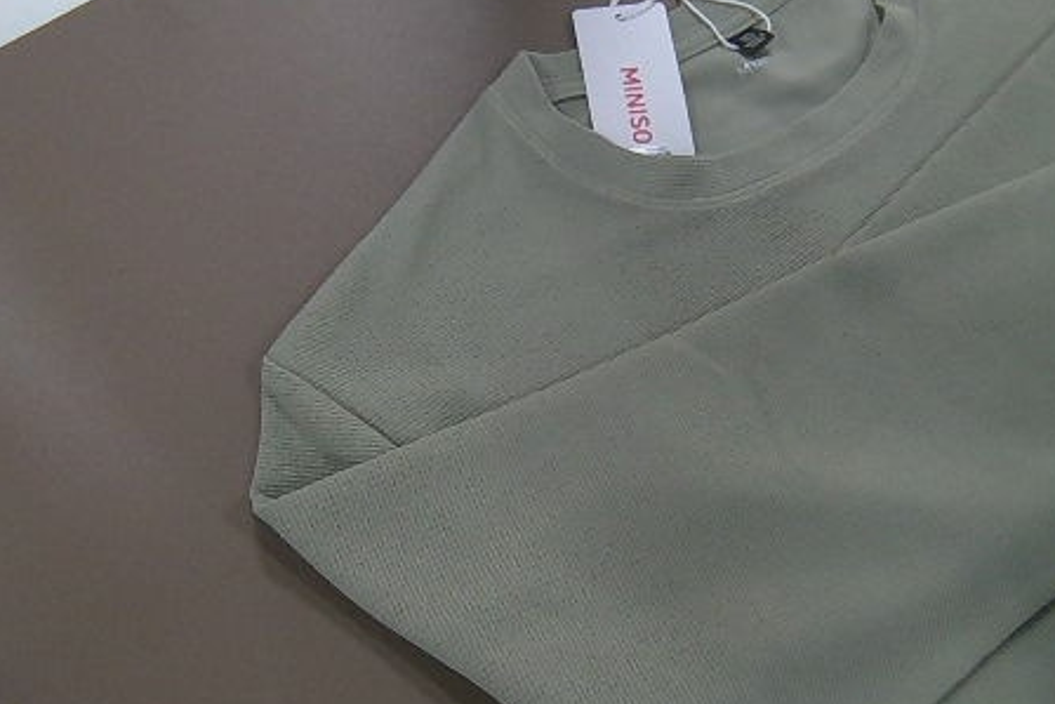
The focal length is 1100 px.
how wide would u say the tag located at 632,71 is
Options: 3.9 centimetres | 2.3 centimetres
3.9 centimetres

camera to the tag located at 632,71 distance pls
Options: 70.1 centimetres | 45.9 centimetres
45.9 centimetres

